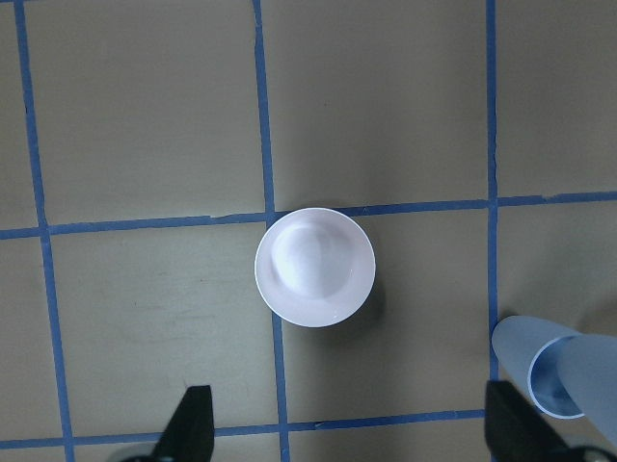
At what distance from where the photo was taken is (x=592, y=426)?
0.51 meters

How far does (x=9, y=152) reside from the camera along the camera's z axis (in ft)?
1.52

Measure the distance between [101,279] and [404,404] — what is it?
0.36 metres

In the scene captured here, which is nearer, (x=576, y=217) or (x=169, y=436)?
(x=169, y=436)

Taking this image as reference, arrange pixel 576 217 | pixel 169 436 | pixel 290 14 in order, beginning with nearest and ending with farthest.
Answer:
pixel 169 436 → pixel 290 14 → pixel 576 217

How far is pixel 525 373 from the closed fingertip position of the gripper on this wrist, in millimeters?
311

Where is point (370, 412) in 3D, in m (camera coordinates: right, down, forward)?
(0.067, 0.202, 0.502)

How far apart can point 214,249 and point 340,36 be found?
25.9cm

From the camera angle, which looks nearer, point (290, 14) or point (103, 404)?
point (290, 14)

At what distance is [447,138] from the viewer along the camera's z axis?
47.3cm

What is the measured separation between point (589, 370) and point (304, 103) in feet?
1.15

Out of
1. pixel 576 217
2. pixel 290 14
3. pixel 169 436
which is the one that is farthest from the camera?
pixel 576 217

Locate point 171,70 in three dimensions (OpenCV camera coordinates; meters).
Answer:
(-0.144, -0.167, 0.459)

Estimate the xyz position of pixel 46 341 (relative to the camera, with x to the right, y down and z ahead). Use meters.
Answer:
(-0.287, 0.118, 0.485)

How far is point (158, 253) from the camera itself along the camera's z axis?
0.48 meters

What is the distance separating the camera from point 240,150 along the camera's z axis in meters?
0.47

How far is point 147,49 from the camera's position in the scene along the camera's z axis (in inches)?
17.97

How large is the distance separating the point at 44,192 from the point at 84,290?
11.0cm

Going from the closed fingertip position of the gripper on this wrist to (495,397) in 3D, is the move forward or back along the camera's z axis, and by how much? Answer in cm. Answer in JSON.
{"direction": "back", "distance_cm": 2.2}

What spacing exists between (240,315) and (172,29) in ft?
1.00

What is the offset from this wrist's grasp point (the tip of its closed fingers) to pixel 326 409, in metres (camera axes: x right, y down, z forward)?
(0.005, 0.141, 0.340)

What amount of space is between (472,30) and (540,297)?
0.973ft

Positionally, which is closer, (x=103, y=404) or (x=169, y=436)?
(x=169, y=436)

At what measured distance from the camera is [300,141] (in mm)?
470

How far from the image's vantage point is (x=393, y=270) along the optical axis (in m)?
0.49

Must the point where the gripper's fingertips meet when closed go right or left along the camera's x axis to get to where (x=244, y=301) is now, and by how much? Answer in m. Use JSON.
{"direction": "left", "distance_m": 0.085}

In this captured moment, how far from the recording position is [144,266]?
0.48m
